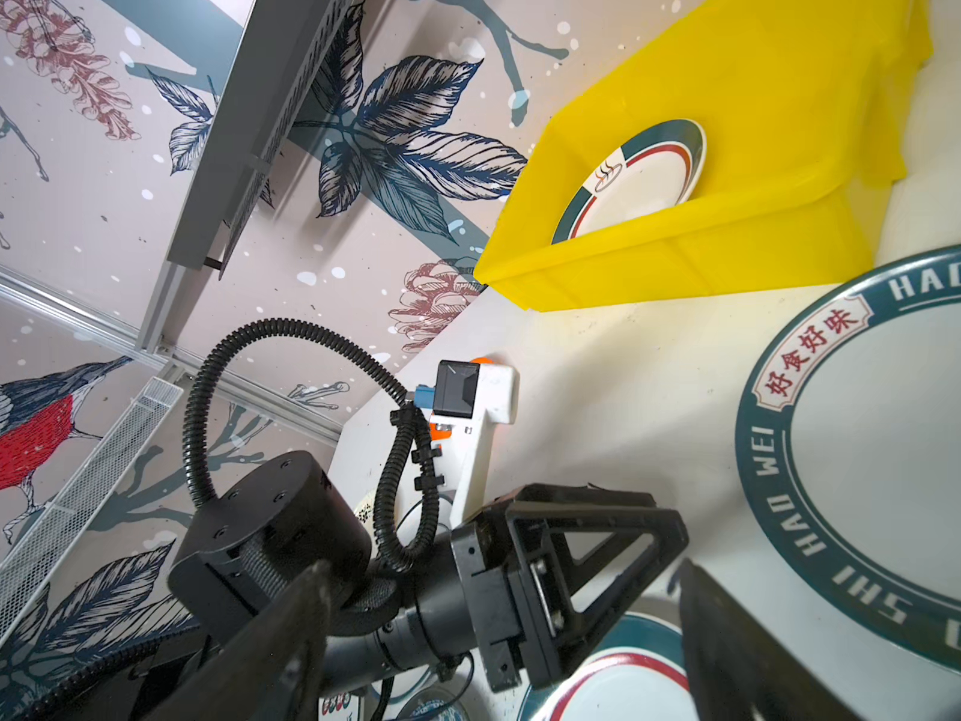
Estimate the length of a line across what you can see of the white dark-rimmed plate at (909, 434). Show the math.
Physical size ≈ 17.5 cm
Edge pixels: (909, 258), (909, 649)
Size in the image = 649 − 258 = 391 px
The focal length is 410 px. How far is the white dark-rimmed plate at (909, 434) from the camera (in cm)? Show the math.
Depth = focal length × physical size / size in the image = 410 × 17.5 / 391 = 18.4 cm
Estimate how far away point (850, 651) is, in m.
0.180
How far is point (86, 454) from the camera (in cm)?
69.5
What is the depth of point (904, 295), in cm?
21.7
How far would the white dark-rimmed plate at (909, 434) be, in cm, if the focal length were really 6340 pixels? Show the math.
Depth = focal length × physical size / size in the image = 6340 × 17.5 / 391 = 283.8 cm
